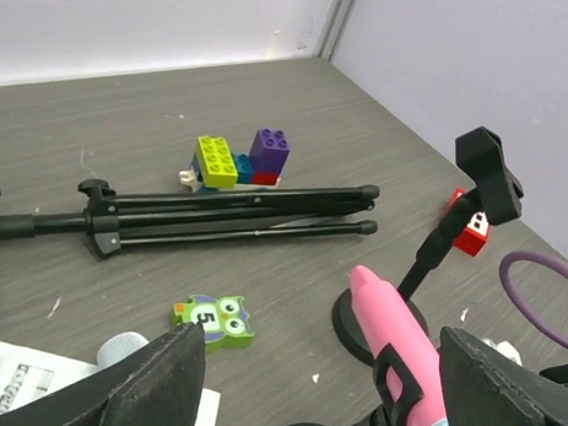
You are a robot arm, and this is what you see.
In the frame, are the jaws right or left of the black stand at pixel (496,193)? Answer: left
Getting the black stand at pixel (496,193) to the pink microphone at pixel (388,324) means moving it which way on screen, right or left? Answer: left
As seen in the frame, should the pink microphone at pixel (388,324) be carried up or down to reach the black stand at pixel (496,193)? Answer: up
